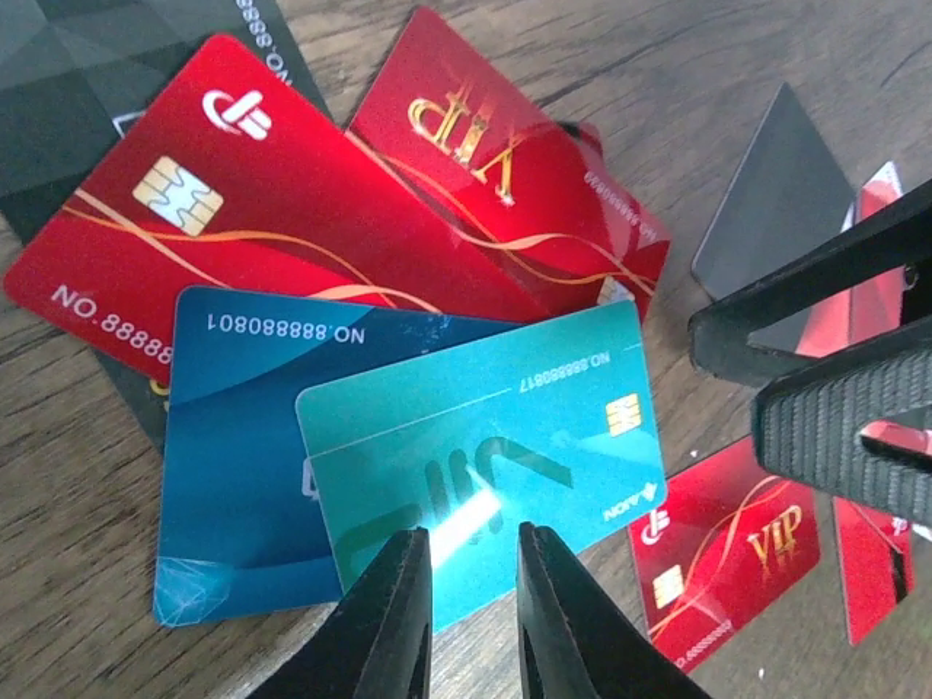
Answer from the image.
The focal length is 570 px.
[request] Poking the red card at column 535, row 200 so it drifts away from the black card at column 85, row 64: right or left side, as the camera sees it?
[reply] Left
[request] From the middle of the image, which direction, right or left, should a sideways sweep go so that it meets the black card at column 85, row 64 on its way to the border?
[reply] Left
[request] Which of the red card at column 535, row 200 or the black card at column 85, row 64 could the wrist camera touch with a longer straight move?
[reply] The red card
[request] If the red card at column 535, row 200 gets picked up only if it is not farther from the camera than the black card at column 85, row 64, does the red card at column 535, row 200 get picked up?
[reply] No
